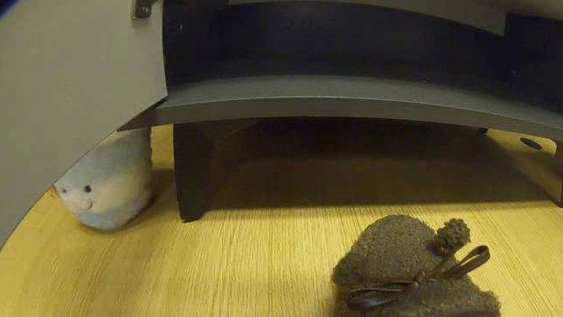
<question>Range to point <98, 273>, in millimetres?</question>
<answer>Depth: 183 mm.</answer>
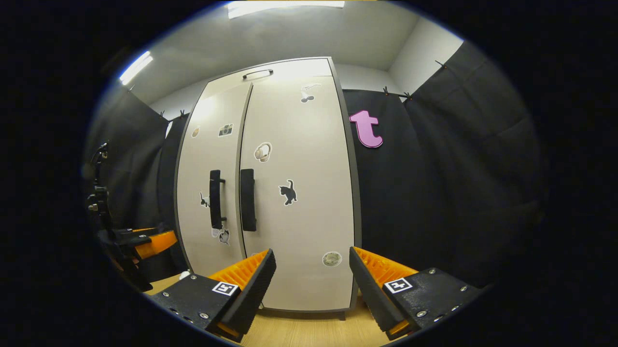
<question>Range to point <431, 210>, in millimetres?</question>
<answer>Depth: 709 mm.</answer>
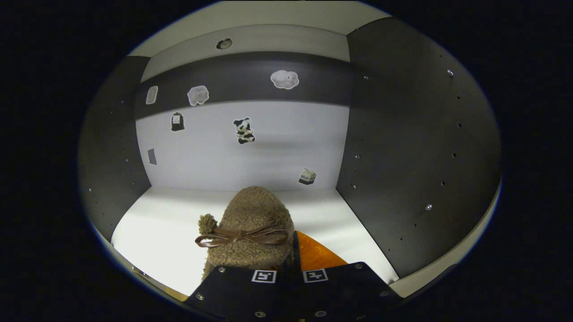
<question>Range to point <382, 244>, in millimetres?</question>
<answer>Depth: 147 mm.</answer>
